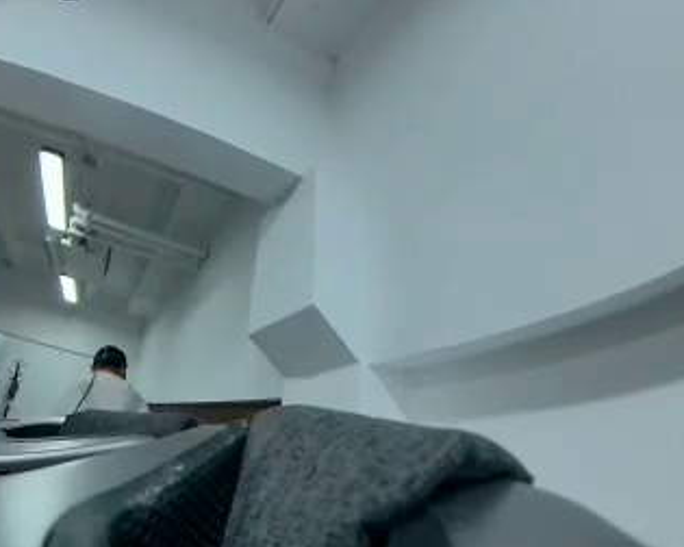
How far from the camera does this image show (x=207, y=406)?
7.403ft

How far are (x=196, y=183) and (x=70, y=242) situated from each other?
2.013m

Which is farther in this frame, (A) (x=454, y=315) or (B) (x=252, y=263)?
(B) (x=252, y=263)

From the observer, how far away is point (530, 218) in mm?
704

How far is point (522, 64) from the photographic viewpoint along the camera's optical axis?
2.574 ft

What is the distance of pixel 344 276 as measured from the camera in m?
1.031

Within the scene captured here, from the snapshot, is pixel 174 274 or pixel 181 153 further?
pixel 174 274

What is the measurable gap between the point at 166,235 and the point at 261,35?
263.1cm

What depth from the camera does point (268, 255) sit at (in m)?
1.299

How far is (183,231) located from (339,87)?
8.216 feet

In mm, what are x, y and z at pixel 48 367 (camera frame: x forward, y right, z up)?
(4116, -4970, -1768)

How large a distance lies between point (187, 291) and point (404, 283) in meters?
3.107

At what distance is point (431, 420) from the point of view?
35.86 inches

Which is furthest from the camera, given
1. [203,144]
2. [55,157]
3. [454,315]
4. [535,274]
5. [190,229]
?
[190,229]

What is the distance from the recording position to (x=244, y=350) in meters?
1.856

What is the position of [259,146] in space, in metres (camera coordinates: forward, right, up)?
(1.193, -0.305, 0.499)

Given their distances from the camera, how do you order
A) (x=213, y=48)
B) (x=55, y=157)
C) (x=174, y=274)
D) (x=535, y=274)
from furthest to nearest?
(x=174, y=274) → (x=55, y=157) → (x=213, y=48) → (x=535, y=274)

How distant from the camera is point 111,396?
1.445 meters

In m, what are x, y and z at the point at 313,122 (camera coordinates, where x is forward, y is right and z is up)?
(1.492, -0.111, 0.723)

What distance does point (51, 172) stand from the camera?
2099 millimetres

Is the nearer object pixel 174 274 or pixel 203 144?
pixel 203 144

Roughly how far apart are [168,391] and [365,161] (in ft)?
9.653

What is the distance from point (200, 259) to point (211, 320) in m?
1.172
